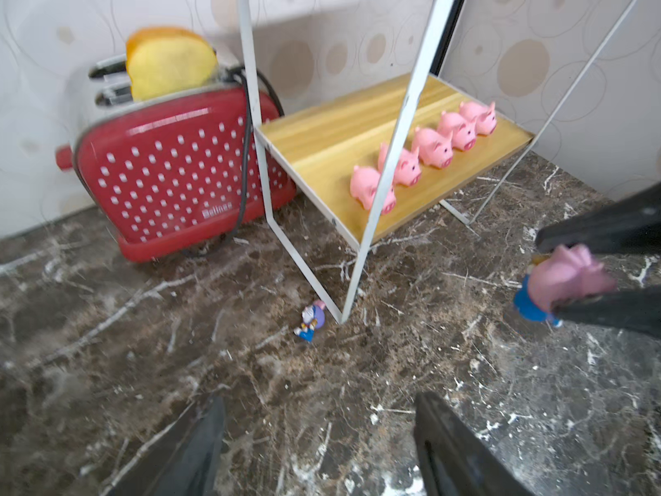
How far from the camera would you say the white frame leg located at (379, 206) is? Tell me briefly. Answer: Depth: 20.8 cm.
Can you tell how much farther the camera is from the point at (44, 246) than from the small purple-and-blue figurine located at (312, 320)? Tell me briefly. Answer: About 5.8 cm further away.
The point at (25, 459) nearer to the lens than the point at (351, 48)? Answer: Yes
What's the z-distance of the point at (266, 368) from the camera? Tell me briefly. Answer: I'd estimate 33.4 cm.
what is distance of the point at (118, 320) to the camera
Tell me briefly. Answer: Depth: 34.9 cm.
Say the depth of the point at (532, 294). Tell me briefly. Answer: 15.7 cm from the camera.
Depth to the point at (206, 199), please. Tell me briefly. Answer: About 37.7 cm from the camera.
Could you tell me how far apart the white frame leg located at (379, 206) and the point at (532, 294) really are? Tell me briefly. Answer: Looks like 10.5 cm.
